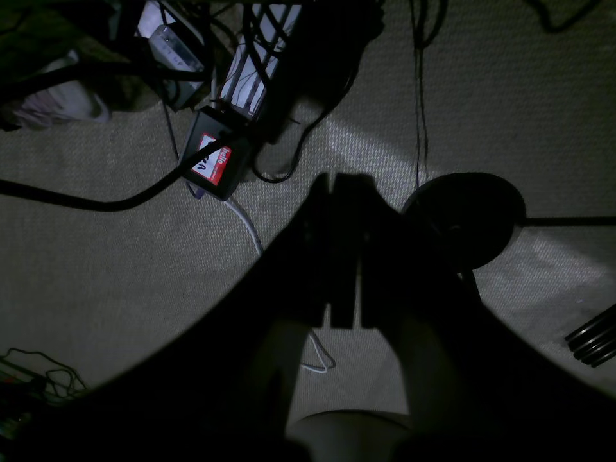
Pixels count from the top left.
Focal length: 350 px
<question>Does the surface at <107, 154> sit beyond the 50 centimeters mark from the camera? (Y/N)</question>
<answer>Y</answer>
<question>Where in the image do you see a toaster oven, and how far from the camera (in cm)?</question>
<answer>no toaster oven visible</answer>
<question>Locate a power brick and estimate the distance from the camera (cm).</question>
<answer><214, 160>, 59.8 centimeters</answer>
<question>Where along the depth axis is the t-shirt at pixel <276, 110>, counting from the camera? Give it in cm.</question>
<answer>not visible</answer>
